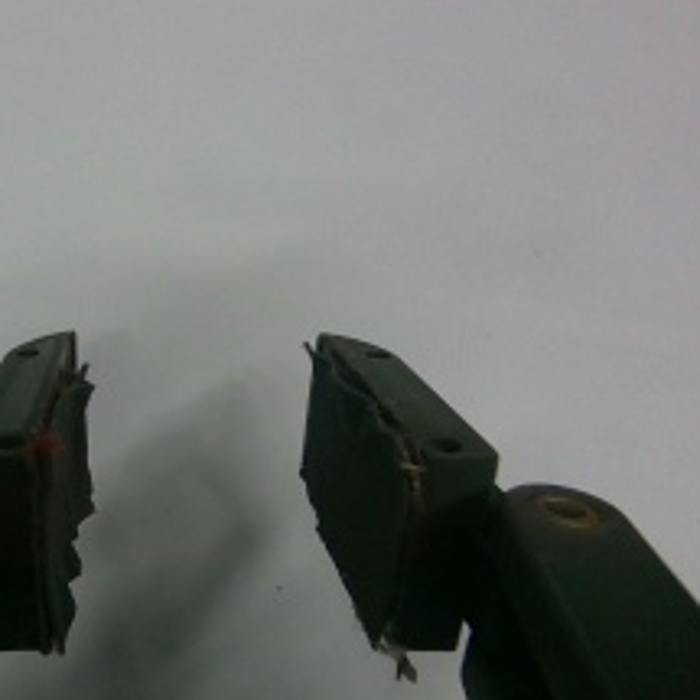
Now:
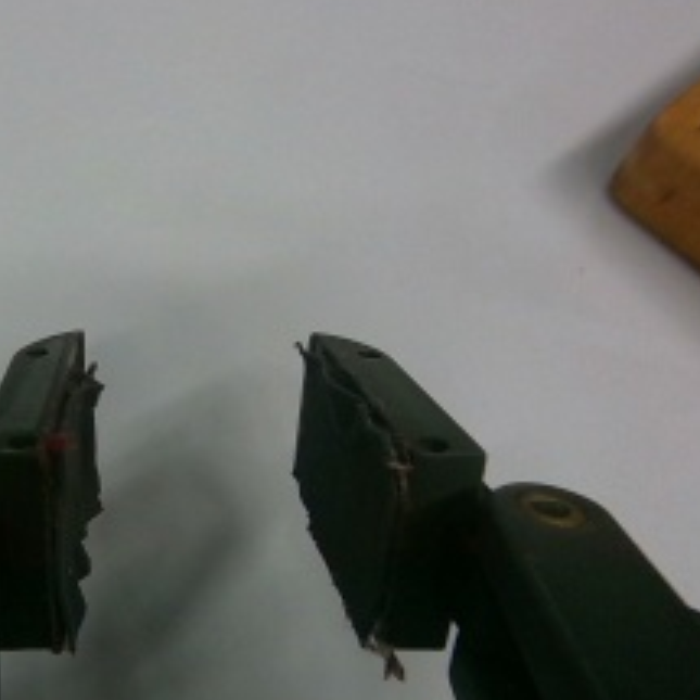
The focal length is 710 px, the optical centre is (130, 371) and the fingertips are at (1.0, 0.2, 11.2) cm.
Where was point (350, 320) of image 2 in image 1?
[357, 313]
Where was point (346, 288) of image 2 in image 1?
[352, 280]
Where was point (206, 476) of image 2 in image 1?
[217, 474]
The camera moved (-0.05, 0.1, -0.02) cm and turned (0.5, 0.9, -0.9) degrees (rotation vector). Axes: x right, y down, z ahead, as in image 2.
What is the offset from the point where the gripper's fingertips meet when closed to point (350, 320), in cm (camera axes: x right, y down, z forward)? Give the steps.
In image 1: (357, 313)
Lens distortion: small
Corrected for the turn = (357, 313) rotated by (-0.5, -0.9, 0.9) degrees = (345, 323)
Parallax in x = 345 - 350 = -5 px, too small to triangulate
Depth ~ 13.9 cm
Right of the camera = (x - centre x) * depth / focal length = (350 - 130) * 13.9 / 710 = 4.3 cm
Down from the camera = (y - centre y) * depth / focal length = (320 - 371) * 13.9 / 710 = -1.0 cm
From the fingertips = (right, down, depth) - fingertips = (4.3, -1.0, 13.9) - (1.0, 0.2, 11.2) = (3.3, -1.2, 2.7) cm
Is that point where the fingertips would close? no
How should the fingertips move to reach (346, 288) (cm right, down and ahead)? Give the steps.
In image 1: (352, 280)
Lens distortion: small
Corrected for the turn = (352, 280) rotated by (-0.5, -0.9, 0.9) degrees = (341, 290)
Parallax in x = 341 - 346 = -5 px, too small to triangulate
Depth ~ 14.3 cm
Right of the camera = (x - centre x) * depth / focal length = (346 - 130) * 14.3 / 710 = 4.4 cm
Down from the camera = (y - centre y) * depth / focal length = (288 - 371) * 14.3 / 710 = -1.7 cm
From the fingertips = (right, down, depth) - fingertips = (4.4, -1.7, 14.3) - (1.0, 0.2, 11.2) = (3.4, -1.9, 3.1) cm
Is that point where the fingertips would close? no
